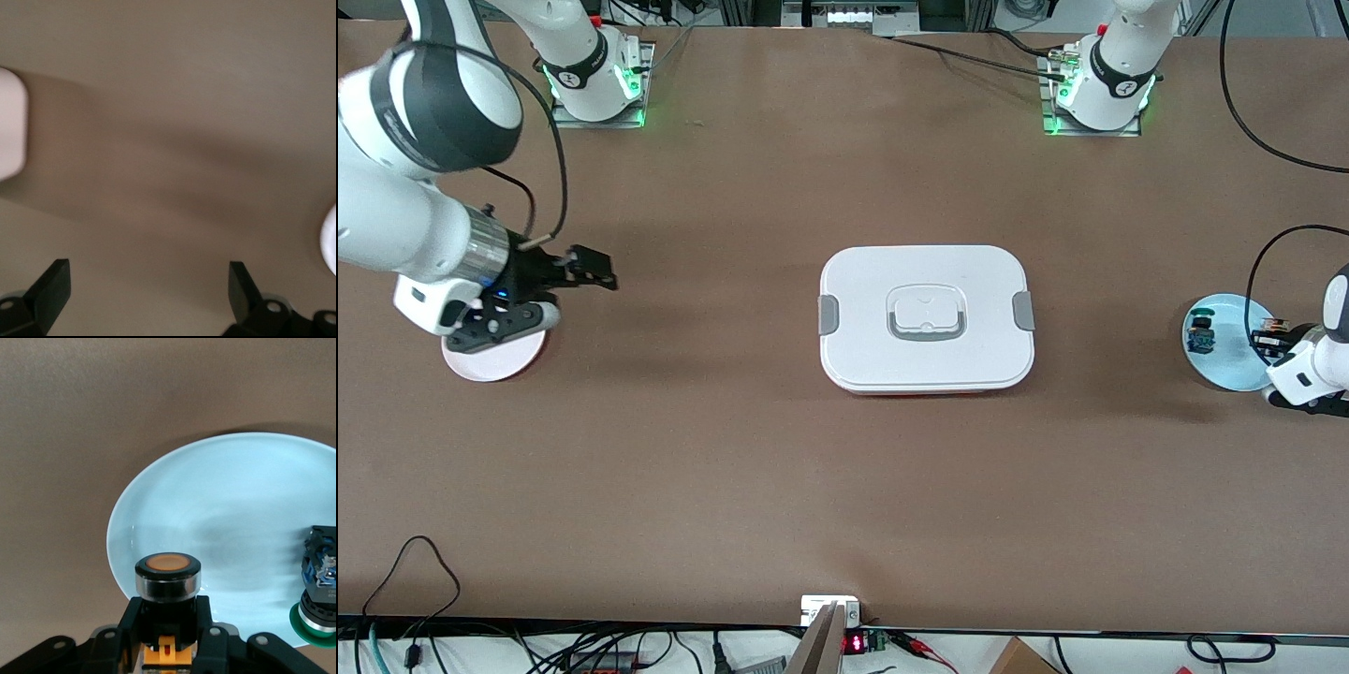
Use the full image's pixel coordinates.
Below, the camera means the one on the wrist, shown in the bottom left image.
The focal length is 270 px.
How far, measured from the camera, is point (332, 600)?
15.6cm

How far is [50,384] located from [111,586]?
0.518 ft

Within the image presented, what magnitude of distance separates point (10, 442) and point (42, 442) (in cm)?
2.3

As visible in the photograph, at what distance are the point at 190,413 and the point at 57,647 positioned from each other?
0.12m

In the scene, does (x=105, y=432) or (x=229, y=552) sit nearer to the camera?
(x=105, y=432)

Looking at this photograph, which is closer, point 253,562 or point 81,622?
point 253,562

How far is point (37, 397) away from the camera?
0.16 m

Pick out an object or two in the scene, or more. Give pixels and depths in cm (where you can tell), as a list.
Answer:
- orange switch [168, 573]: 13.3 cm
- green ring [318, 637]
- pale blue plate [241, 499]: 16.2 cm

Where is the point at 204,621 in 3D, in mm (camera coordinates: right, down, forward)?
(18, 56, 129)

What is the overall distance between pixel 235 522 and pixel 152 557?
58 millimetres

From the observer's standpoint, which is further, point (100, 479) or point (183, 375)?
point (100, 479)

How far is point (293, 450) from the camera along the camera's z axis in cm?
13.6

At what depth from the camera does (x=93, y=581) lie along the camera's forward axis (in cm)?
23.5

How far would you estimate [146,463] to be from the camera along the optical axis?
0.17 metres

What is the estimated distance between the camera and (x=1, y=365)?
15.2 centimetres

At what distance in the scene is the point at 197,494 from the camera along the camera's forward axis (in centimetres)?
16.6

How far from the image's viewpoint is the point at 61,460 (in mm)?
176

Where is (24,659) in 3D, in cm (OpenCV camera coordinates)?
(-5.3, 5.7, 10.3)
